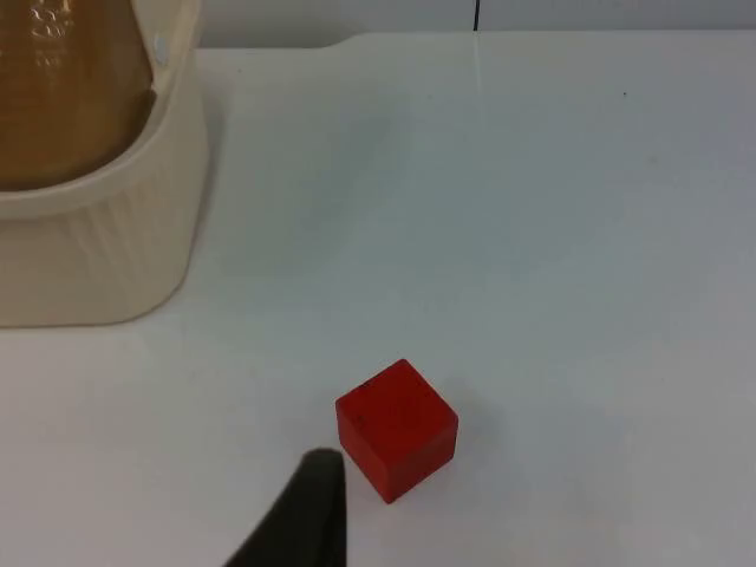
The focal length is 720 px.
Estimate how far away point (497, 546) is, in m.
0.383
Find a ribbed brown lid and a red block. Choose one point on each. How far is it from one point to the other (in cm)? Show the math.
Ribbed brown lid: at (75, 64), depth ~ 37.8 cm
Red block: at (397, 428), depth ~ 37.5 cm
Gap across the image ~ 25.3 cm
Depth gap = 37.8 - 37.5 = 0.3 cm
Distance = sqrt(gap across the image**2 + depth gap**2) = sqrt(25.3**2 + 0.3**2) = 25.3 cm
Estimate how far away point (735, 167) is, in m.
0.585
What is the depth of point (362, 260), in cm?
52.3
